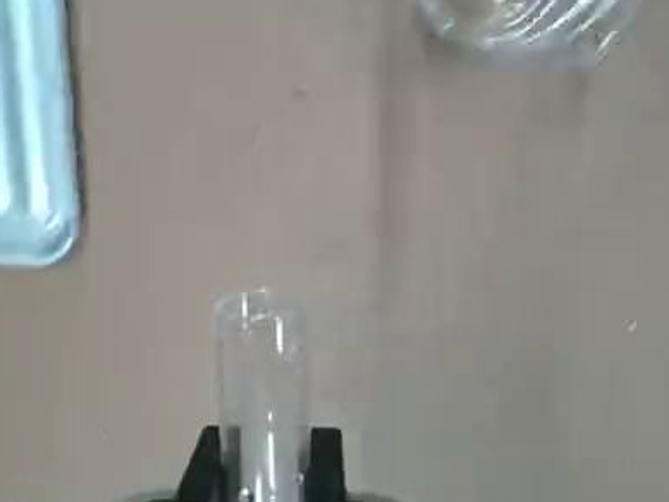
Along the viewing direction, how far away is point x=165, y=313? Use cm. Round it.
approx. 37 centimetres
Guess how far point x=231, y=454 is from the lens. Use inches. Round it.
approx. 5 inches
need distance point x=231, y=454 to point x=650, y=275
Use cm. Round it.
approx. 29 centimetres
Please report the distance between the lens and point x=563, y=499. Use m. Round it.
approx. 0.40 metres
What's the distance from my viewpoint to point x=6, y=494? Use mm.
approx. 422 millimetres
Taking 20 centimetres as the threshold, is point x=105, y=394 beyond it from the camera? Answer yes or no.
yes
